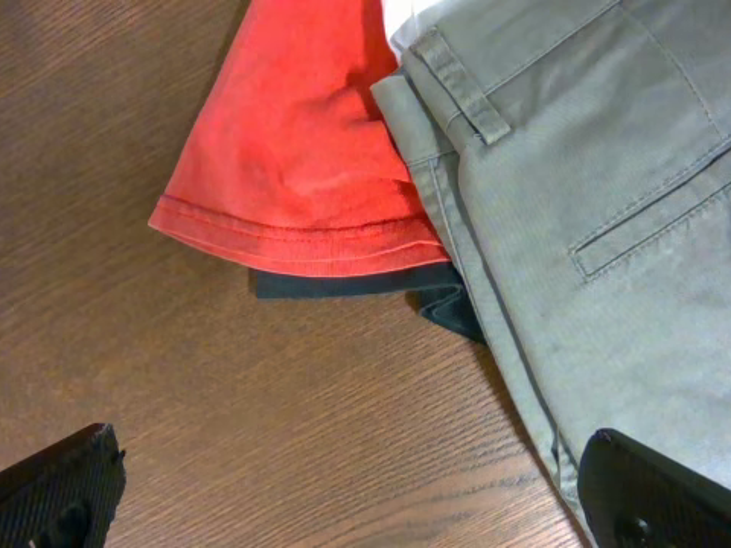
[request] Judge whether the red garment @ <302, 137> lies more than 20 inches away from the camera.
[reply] Nope.
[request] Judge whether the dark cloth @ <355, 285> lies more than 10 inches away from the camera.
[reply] Nope.
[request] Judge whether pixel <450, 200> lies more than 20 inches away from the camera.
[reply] Nope.
